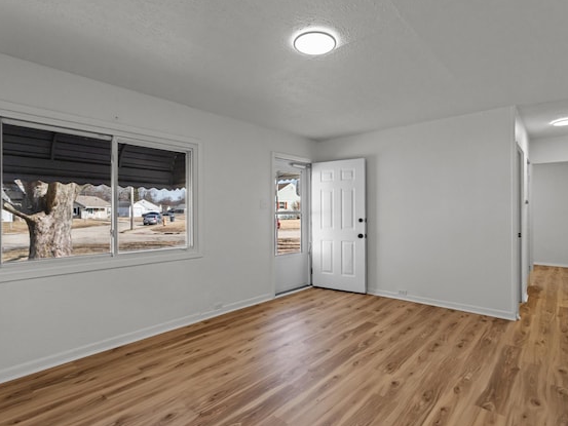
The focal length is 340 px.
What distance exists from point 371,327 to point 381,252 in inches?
60.9

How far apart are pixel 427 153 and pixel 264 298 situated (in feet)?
9.68

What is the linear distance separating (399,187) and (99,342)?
3.95m

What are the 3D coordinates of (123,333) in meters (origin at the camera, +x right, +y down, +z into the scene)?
(-1.52, 1.15, 3.31)

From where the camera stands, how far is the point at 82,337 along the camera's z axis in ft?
9.97

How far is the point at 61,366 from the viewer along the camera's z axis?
285 cm

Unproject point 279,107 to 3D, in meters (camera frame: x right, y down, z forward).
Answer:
(-0.04, -1.20, 3.86)

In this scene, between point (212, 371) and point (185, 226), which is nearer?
point (212, 371)

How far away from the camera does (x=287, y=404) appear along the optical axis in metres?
2.22

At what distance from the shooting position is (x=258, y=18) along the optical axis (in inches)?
83.3

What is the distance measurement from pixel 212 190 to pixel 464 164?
311cm

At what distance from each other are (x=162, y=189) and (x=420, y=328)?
10.4 ft

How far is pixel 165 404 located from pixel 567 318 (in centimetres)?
427

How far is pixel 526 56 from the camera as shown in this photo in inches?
100

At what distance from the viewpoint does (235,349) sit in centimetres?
312

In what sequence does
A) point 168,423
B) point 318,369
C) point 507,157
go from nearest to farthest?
point 168,423 < point 318,369 < point 507,157

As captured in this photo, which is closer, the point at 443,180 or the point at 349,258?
the point at 443,180

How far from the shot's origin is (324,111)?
4.00 metres

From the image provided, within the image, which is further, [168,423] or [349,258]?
[349,258]

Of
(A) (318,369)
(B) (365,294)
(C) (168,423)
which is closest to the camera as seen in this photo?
(C) (168,423)

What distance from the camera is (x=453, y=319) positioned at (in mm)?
3770

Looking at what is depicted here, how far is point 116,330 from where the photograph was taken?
3258mm

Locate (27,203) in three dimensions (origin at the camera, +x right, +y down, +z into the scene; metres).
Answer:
(-2.10, -0.08, 2.89)
